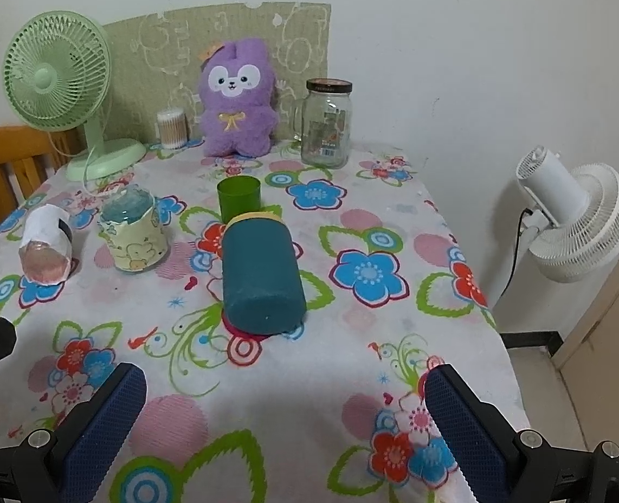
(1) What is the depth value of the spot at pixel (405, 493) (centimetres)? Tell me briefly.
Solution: The camera is separated from the spot at pixel (405, 493) by 16.7 centimetres.
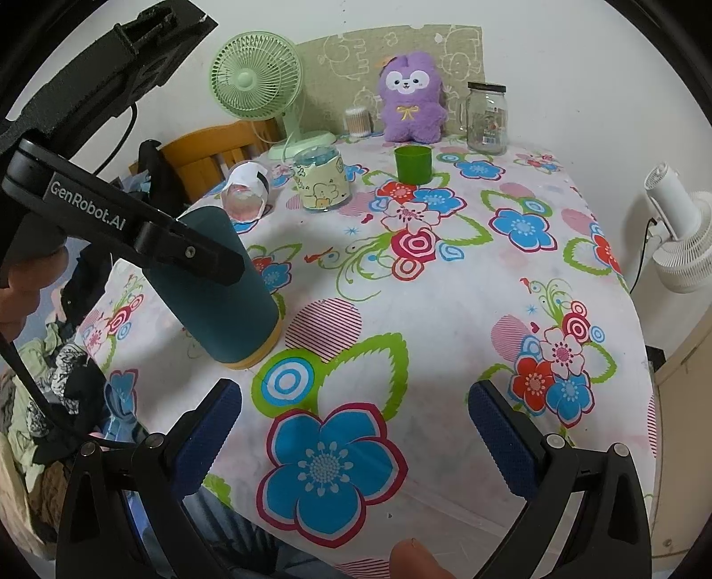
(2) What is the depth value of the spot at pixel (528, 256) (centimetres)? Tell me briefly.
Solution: The camera is separated from the spot at pixel (528, 256) by 21.9 centimetres.
